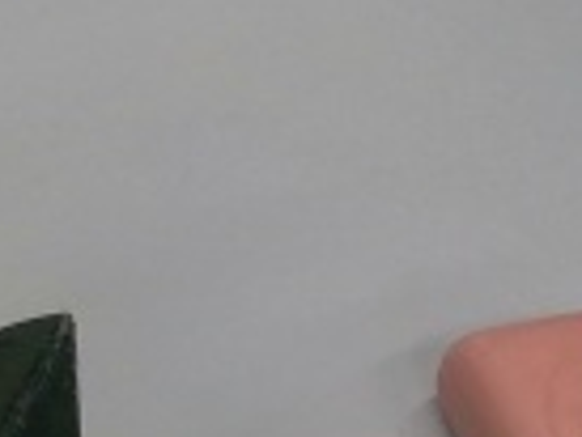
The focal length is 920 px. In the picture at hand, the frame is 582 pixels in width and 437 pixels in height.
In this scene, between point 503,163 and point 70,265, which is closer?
point 70,265

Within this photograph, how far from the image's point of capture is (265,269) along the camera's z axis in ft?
0.916

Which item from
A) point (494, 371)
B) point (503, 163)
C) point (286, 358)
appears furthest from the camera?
point (503, 163)

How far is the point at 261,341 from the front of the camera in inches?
10.17

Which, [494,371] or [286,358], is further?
[286,358]

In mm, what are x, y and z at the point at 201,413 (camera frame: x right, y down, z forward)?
(-24, 52, 238)

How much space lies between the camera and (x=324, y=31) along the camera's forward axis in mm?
375

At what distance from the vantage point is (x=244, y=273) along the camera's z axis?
276mm

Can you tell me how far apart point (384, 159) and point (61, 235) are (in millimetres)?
114

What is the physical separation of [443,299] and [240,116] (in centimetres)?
10.2

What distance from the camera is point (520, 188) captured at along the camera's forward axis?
322mm

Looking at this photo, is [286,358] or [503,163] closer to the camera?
[286,358]

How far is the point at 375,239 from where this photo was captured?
0.294 meters

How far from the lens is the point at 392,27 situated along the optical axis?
383mm

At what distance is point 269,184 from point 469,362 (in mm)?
103

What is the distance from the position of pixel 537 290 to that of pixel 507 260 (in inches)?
0.55

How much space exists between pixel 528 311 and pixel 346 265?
0.186ft

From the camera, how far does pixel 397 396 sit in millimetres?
251

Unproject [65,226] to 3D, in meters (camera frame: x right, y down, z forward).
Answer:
(-0.069, 0.003, 0.281)

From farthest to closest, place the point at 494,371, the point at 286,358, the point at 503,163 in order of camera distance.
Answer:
the point at 503,163
the point at 286,358
the point at 494,371

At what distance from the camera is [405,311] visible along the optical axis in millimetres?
274

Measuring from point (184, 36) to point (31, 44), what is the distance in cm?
5.8

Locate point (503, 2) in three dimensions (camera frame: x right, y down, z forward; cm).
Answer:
(8.9, -9.1, 40.9)
